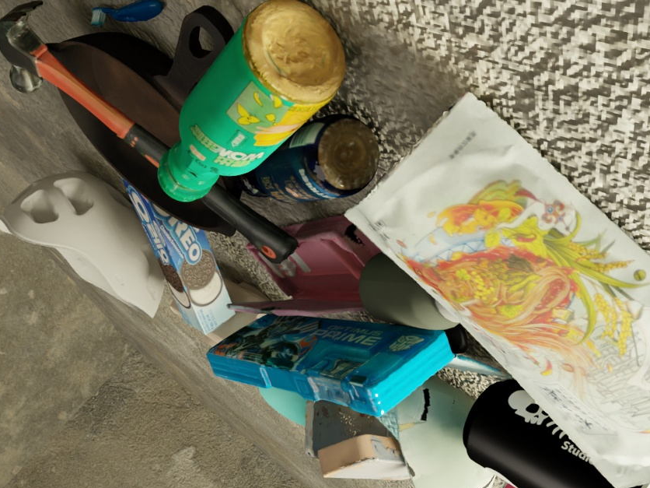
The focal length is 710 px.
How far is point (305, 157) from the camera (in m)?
0.508
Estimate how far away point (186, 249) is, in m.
0.861
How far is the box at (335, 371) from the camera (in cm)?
65.0
